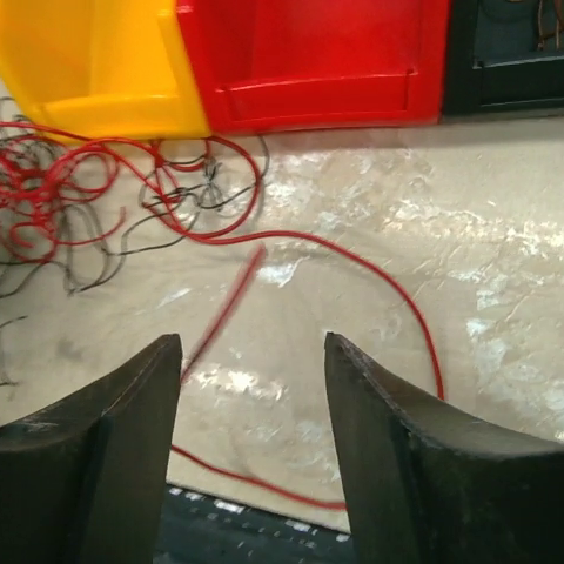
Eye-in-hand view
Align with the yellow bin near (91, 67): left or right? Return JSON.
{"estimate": "left"}
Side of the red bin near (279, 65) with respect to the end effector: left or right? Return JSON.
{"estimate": "right"}
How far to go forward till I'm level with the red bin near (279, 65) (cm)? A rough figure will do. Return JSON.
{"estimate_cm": 20}
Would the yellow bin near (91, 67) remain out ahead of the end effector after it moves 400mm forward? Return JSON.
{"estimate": false}
